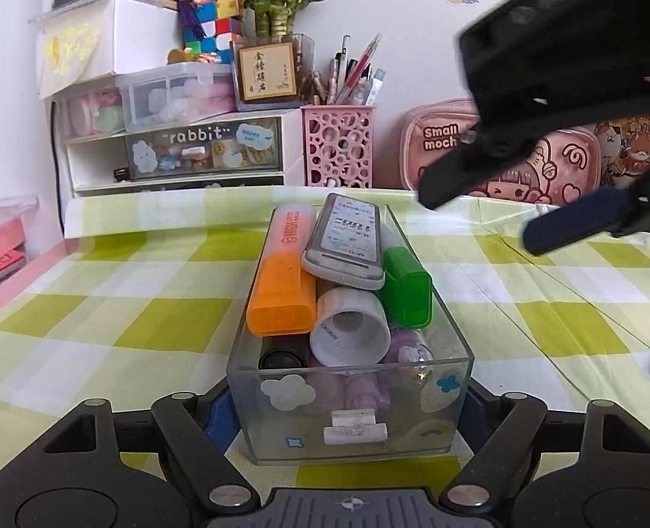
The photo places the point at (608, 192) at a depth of 130 millimetres.
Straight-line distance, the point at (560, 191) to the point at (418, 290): 318 millimetres.
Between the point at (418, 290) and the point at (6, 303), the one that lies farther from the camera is the point at (6, 303).
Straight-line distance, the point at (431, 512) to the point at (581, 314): 204 millimetres.
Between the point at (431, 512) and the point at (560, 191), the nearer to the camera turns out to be the point at (431, 512).
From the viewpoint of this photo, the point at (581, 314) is 205 millimetres away.
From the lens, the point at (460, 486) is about 59 millimetres away.
